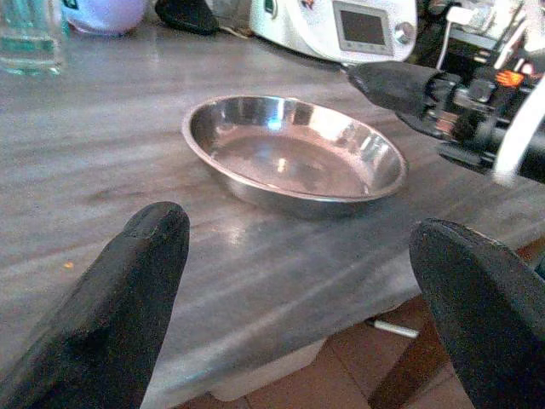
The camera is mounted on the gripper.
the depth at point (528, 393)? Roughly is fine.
6 centimetres, roughly.
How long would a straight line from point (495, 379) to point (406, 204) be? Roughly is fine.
I get 18 centimetres.
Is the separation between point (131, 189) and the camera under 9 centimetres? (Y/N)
N
